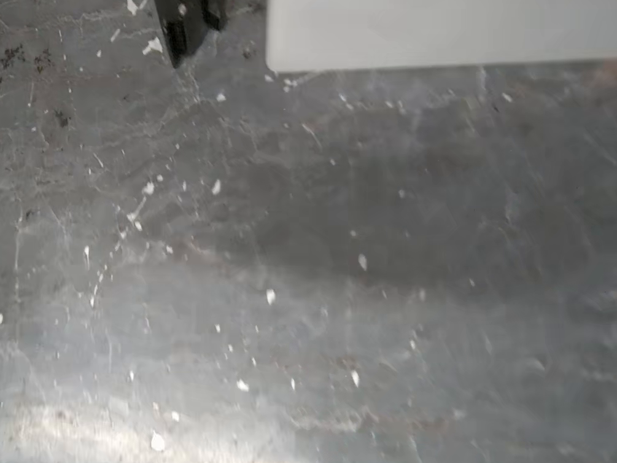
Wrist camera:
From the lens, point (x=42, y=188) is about 0.210 m away.
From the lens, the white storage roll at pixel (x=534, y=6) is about 0.205 m away.
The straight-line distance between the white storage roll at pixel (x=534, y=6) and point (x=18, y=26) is 0.257 m.
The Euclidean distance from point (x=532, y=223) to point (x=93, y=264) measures 0.232 m.
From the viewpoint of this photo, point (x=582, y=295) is 0.243 m away.
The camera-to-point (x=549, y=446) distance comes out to 0.236 m.
